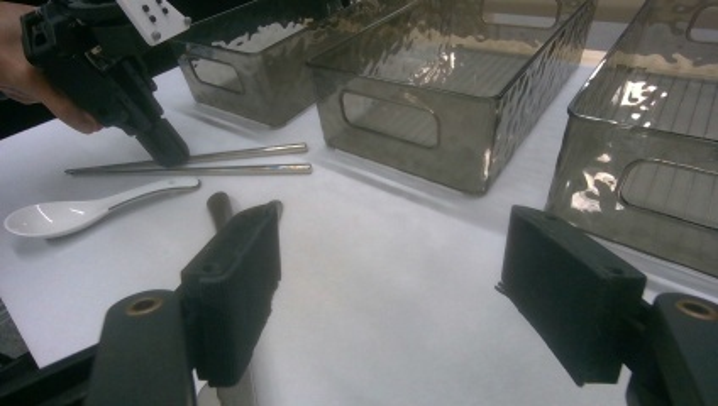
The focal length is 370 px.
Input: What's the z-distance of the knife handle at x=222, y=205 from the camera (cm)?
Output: 28.3 centimeters
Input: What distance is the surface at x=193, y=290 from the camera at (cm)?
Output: 6.5 centimeters
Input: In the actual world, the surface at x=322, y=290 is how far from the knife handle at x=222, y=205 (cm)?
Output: 11.6 centimeters
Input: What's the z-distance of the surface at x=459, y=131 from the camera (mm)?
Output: 232 millimeters
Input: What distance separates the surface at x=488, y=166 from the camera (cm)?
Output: 24.5 centimeters
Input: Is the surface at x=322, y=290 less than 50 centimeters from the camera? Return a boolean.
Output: True
